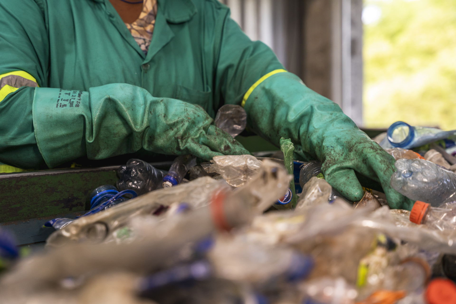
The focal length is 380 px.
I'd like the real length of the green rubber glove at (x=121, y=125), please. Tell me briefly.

Somewhere around 36.7 cm.

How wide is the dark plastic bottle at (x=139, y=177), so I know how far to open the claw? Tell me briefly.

My estimate is 6.1 cm.

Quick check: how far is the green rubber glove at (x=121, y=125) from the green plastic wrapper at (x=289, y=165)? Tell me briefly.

Somewhere around 28.9 cm.

